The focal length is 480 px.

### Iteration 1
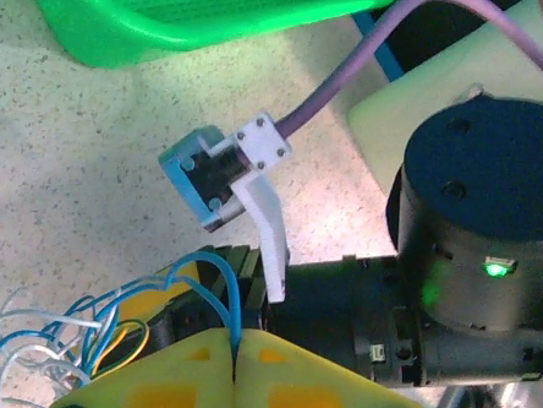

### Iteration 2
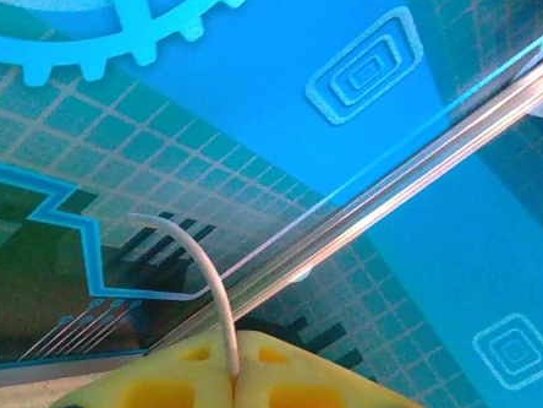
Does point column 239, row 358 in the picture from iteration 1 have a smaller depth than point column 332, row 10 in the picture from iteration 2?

Yes

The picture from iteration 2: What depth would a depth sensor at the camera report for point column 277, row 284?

Around 76.3cm

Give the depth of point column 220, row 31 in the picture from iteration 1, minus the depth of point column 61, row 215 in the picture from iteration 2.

-11.6cm

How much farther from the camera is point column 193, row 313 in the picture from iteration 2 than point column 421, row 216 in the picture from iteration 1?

64.5cm

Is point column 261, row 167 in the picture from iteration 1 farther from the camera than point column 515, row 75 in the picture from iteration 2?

No

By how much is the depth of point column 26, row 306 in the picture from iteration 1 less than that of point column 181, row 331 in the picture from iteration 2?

54.6cm

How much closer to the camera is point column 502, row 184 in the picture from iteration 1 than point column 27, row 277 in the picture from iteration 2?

30.9cm

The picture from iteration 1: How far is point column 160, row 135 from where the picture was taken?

Around 35.0cm

